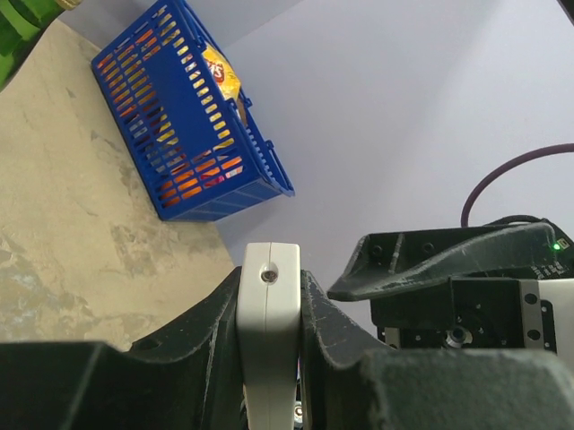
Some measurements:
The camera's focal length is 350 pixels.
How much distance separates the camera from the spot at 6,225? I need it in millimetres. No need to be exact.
about 324 mm
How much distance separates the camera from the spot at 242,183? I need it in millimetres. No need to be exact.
about 564 mm
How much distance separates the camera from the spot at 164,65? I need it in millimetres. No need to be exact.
about 587 mm
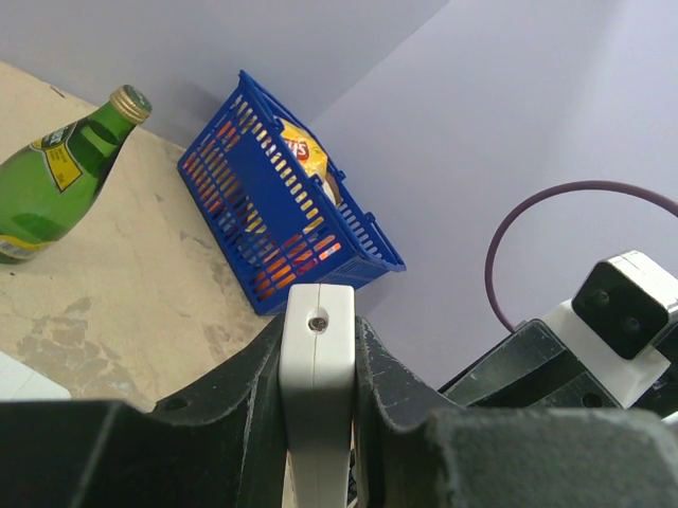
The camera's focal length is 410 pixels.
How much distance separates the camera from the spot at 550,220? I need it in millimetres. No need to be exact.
about 771 mm
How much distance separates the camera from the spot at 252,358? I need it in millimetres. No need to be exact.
about 101 mm
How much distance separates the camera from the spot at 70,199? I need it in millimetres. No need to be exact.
about 330 mm
